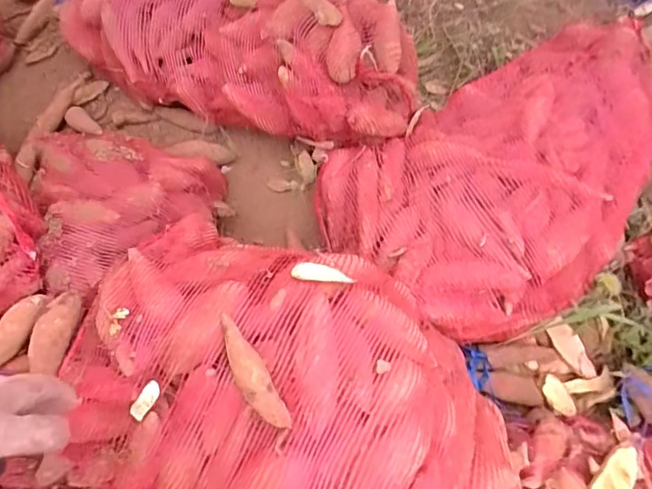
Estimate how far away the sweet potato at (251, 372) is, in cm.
60.4
